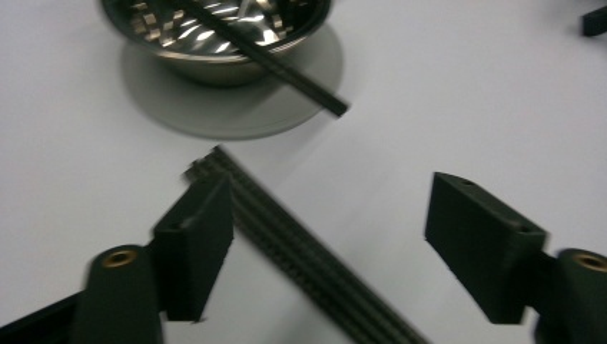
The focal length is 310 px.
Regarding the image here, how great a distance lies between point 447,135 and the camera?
20.7 centimetres

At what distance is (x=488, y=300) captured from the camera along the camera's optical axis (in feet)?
0.24

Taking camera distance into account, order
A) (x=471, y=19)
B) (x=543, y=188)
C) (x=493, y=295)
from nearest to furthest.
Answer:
(x=493, y=295), (x=543, y=188), (x=471, y=19)

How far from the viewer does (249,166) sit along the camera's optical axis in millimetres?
183

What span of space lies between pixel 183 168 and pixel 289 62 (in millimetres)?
107

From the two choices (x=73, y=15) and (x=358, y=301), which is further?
(x=73, y=15)

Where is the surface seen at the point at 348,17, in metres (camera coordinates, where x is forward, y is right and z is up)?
(0.267, 0.040, 0.132)

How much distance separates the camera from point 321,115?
20.8 cm

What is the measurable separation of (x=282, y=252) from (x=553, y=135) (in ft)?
0.67

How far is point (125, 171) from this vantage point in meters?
0.17

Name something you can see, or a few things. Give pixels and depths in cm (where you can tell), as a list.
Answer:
- grey disc (236, 108): 19.9 cm
- steel bowl (214, 37)

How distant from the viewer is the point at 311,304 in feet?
0.48

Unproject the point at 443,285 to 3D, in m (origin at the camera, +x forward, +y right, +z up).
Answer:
(0.156, 0.072, -0.058)

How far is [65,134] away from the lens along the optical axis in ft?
0.60

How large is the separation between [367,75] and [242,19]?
99mm

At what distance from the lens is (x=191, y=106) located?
0.20 m

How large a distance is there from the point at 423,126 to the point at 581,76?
158mm

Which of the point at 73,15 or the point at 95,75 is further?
the point at 73,15
